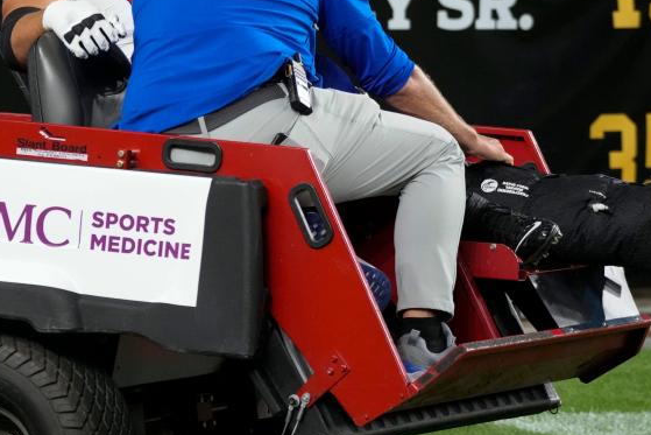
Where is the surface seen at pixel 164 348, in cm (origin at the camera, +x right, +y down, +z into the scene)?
(-40, 33, 895)

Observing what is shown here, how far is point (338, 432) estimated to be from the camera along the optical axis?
28.8 ft

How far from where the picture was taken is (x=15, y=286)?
29.3ft

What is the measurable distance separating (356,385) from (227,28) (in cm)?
124

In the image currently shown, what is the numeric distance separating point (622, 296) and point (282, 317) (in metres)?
1.84

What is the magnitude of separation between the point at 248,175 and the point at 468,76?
10326 mm

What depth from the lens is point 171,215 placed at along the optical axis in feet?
28.9

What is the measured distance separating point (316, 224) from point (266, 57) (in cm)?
83

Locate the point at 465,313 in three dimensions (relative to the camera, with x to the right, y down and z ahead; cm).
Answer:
(40, 27, 1019)

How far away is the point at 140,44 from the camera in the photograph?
32.0 feet

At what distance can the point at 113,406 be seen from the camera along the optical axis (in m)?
8.95

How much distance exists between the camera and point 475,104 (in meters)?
19.1

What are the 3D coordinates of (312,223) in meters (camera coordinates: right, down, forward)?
(-0.03, 0.01, 8.70)

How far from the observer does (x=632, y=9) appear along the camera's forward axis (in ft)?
63.3

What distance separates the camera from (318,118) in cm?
939

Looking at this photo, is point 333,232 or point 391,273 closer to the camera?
point 333,232

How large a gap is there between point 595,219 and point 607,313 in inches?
27.4

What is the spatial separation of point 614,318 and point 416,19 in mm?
8832

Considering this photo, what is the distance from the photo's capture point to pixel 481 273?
1019 cm
